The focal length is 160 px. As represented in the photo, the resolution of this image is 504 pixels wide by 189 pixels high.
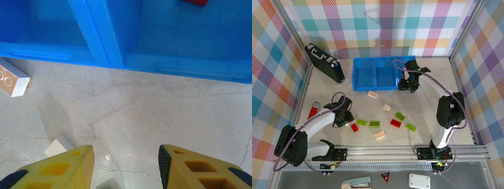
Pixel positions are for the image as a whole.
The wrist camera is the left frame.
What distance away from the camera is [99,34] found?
0.342 ft

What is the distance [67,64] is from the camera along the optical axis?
21.0 cm

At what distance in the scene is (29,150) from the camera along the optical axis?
248mm

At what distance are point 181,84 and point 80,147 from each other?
13.9 cm

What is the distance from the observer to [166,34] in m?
0.174

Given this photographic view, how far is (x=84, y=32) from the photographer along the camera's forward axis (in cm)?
10.3

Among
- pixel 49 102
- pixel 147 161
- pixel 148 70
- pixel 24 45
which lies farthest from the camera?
pixel 49 102

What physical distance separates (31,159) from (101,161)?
0.401 feet

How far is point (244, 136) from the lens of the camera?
0.572 ft

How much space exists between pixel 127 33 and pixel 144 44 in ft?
0.177

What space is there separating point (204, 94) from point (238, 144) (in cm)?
7.0

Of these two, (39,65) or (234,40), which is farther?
(39,65)

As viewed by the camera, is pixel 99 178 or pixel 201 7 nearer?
pixel 201 7

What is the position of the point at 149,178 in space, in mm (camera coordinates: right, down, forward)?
(35, 113, 208)

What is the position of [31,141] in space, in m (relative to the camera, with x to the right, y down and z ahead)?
(-0.147, 0.075, 0.244)

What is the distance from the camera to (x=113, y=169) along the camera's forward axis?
219 millimetres

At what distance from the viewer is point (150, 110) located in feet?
0.638

